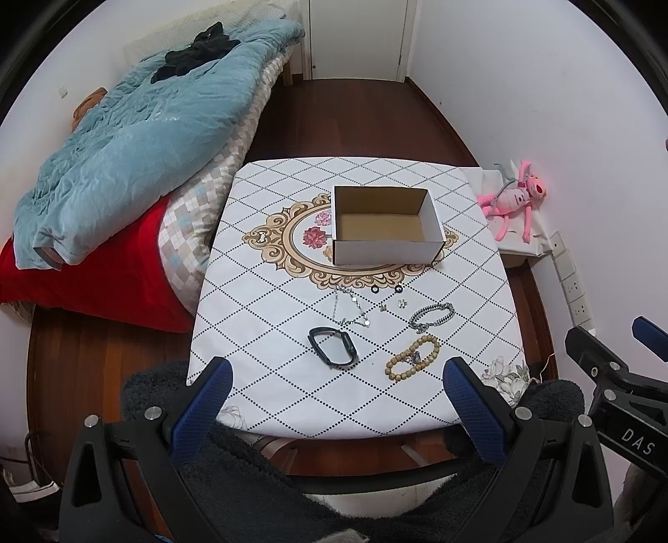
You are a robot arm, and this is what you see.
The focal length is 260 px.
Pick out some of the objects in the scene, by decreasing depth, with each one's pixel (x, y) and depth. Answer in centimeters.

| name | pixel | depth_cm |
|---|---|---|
| pink plush toy | [529, 189] | 70.8 |
| white cardboard box | [376, 225] | 46.8 |
| bed | [150, 273] | 42.5 |
| silver chain bracelet | [420, 328] | 38.4 |
| black fitness band | [349, 346] | 36.6 |
| wooden bead bracelet | [408, 355] | 36.6 |

